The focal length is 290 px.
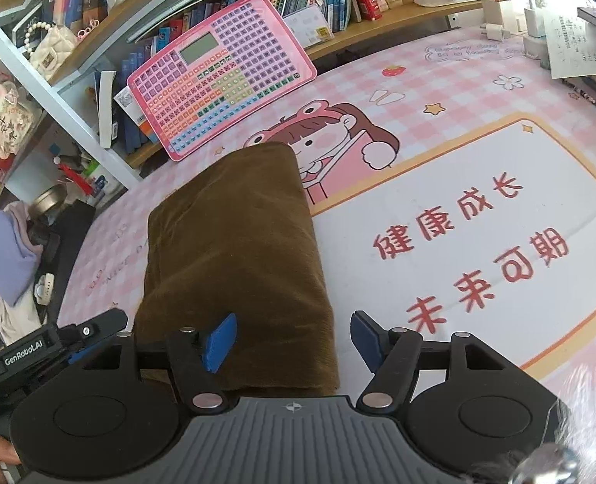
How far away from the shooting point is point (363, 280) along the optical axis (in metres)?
0.203

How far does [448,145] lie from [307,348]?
0.731 ft

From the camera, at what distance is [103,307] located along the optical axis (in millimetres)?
353

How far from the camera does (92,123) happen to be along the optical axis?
0.484m

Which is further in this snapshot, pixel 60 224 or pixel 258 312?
pixel 60 224

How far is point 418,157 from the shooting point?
0.245 metres

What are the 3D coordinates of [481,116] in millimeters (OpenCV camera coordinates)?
(193, -132, 237)

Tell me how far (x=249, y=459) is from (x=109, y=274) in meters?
0.467

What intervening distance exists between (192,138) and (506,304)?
20.52 inches

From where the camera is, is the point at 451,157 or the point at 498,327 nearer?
the point at 498,327

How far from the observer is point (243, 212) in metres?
0.213

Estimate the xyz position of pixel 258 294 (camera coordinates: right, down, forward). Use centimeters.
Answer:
(-2.3, 3.1, 17.0)

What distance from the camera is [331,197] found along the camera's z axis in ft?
0.871

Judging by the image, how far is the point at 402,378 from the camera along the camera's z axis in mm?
64

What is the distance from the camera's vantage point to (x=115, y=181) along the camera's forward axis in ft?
2.028

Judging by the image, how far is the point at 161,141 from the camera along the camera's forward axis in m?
0.480

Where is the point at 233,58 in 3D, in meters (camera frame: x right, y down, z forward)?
(-0.112, -0.326, 0.428)

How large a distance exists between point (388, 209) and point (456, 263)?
2.96 inches

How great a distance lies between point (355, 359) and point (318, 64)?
49.8 cm

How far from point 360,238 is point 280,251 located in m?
0.074

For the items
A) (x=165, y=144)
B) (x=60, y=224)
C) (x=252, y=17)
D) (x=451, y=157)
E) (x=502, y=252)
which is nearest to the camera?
(x=502, y=252)

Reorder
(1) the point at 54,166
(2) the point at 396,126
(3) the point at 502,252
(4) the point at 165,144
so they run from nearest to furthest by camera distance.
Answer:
(3) the point at 502,252
(2) the point at 396,126
(4) the point at 165,144
(1) the point at 54,166

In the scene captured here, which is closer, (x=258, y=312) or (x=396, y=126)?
(x=258, y=312)
